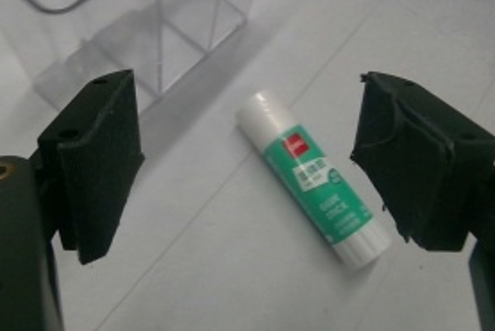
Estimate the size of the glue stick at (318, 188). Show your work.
Physical size: about 9.6 cm
Edge pixels: (248, 99), (374, 258)
Size in pixels = sqrt((374 - 248)^2 + (258 - 99)^2) = 203 px
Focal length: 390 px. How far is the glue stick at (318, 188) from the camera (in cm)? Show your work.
Distance from the camera = focal length * physical size / size in pixels = 390 * 9.6 / 203 = 18.4 cm
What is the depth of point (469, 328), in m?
0.19
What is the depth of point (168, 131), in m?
0.21
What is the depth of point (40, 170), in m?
0.08
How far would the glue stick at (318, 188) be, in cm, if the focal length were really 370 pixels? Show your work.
Distance from the camera = focal length * physical size / size in pixels = 370 * 9.6 / 203 = 17.5 cm
